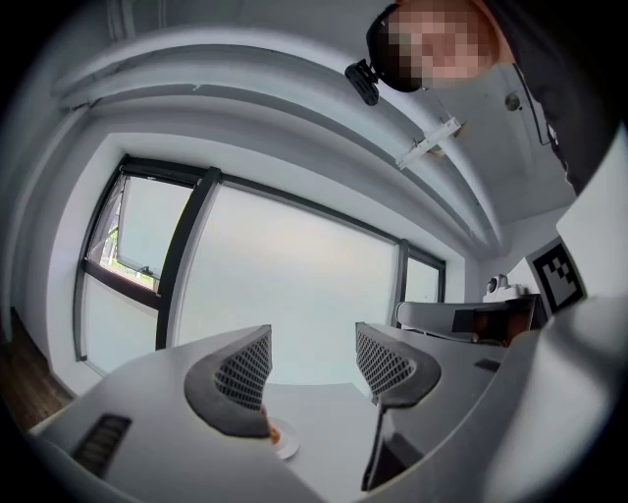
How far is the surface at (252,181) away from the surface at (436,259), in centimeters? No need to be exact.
Around 202 cm.
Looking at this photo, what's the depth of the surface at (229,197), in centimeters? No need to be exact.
It's about 86 cm away.
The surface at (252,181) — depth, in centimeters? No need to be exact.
It's 87 cm away.
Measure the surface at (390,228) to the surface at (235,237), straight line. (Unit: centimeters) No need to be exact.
115 cm
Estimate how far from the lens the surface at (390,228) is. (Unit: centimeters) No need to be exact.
Looks like 114 cm.
